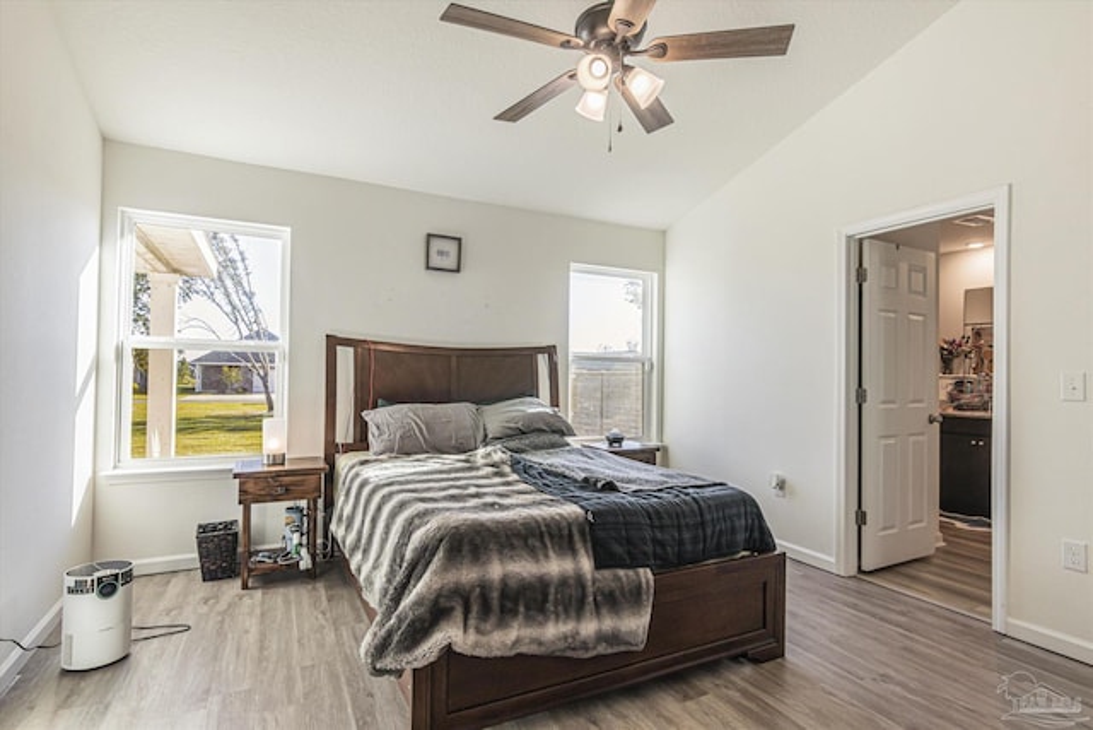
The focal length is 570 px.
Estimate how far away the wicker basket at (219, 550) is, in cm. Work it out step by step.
Edges: (217, 521), (217, 580)
Physical span: about 34.6 cm
Apparent span = 580 - 521 = 59 px
Distance from the camera = focal length * physical span / apparent span = 570 * 34.6 / 59 = 334.3 cm
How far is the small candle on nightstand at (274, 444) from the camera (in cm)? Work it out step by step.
Edges: (274, 416), (274, 465)
Physical span: about 29.2 cm
Apparent span = 465 - 416 = 49 px
Distance from the camera = focal length * physical span / apparent span = 570 * 29.2 / 49 = 339.7 cm
